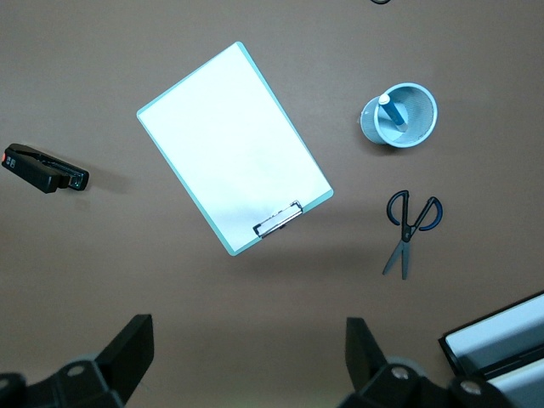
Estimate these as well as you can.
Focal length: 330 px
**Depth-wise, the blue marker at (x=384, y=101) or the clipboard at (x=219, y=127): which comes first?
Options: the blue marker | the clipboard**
the blue marker

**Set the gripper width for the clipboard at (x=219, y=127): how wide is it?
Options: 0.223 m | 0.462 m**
0.223 m

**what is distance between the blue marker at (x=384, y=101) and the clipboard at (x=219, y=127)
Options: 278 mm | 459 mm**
278 mm

